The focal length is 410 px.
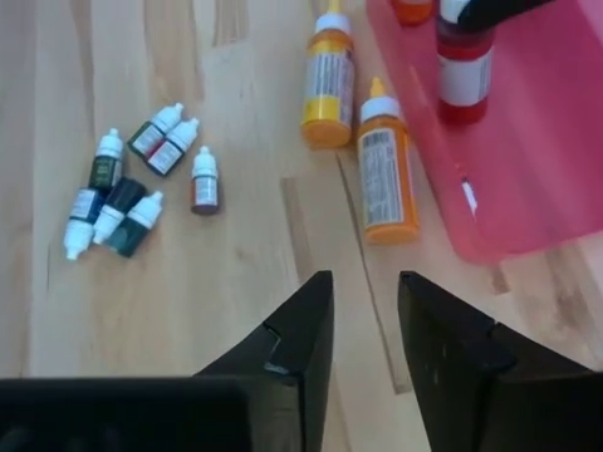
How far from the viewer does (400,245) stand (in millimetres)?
268

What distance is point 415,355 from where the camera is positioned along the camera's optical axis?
0.089 metres

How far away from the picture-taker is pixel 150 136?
0.295 meters

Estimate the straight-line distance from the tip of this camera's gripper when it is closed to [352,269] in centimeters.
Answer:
16.0

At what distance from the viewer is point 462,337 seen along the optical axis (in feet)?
0.220

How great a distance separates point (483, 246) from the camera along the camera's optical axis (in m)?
0.261

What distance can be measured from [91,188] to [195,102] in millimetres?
98

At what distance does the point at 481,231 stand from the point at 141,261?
0.752ft

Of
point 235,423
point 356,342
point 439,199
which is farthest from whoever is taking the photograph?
point 439,199

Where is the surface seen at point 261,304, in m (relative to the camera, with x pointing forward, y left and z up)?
(0.267, 0.025, -0.050)

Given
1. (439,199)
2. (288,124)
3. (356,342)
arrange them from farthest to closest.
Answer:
1. (288,124)
2. (439,199)
3. (356,342)

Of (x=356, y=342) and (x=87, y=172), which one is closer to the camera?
(x=356, y=342)

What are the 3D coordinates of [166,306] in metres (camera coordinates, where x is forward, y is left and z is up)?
(0.273, 0.087, -0.052)

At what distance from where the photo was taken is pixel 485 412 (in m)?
0.058

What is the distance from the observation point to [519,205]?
267mm

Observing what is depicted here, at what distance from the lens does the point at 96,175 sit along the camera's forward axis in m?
0.290

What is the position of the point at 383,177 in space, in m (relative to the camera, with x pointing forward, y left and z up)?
(0.248, -0.051, 0.030)

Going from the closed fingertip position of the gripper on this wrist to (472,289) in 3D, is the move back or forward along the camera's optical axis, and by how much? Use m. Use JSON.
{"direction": "forward", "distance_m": 0.146}

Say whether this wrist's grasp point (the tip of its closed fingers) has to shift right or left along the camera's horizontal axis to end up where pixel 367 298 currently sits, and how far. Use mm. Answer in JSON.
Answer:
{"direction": "right", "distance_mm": 23}

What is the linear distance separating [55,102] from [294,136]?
19.2 centimetres

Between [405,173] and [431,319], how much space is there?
0.184 m

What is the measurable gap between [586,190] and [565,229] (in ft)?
0.109

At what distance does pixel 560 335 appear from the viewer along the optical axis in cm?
23.9

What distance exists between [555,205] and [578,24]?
0.523ft

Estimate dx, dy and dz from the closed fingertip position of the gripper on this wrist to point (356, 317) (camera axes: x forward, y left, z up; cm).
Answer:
(14.9, -1.5, -3.9)

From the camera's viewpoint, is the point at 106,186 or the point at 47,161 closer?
the point at 106,186

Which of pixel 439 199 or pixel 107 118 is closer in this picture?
pixel 439 199
